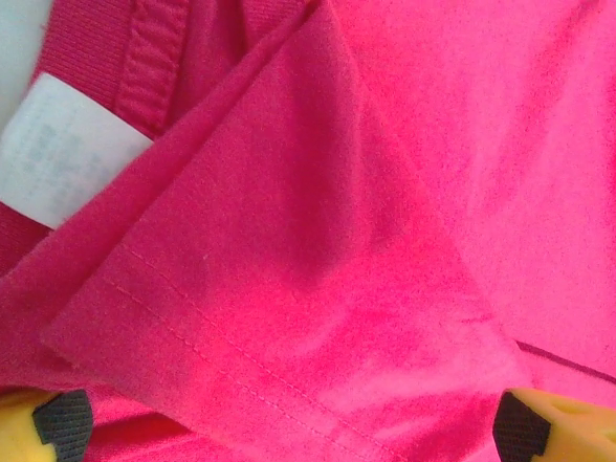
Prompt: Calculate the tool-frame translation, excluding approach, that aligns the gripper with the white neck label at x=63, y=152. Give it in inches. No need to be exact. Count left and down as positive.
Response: (2, -2)

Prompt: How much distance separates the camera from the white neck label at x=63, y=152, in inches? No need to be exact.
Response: 3

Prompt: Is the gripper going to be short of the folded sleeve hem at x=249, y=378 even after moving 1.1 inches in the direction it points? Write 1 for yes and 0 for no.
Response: 0

